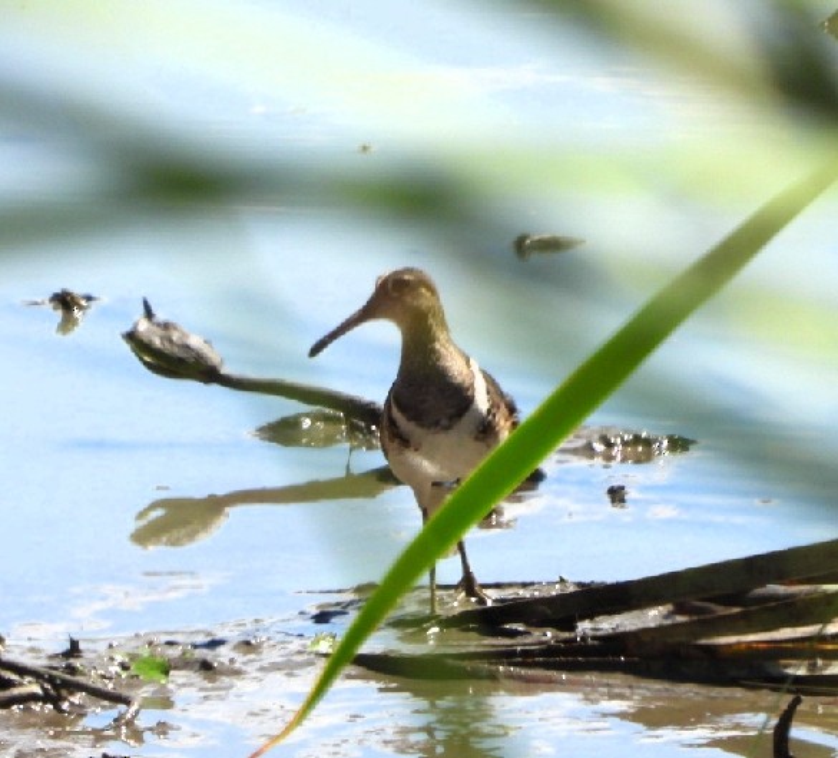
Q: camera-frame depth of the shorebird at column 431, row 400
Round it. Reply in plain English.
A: 182 cm from the camera.
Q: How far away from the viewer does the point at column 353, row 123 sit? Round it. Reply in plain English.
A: Looks like 78 cm.
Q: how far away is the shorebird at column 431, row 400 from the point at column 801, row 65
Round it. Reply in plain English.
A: Roughly 107 cm.
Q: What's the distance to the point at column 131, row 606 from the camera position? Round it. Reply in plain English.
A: Approximately 172 cm.
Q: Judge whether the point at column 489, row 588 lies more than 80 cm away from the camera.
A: yes
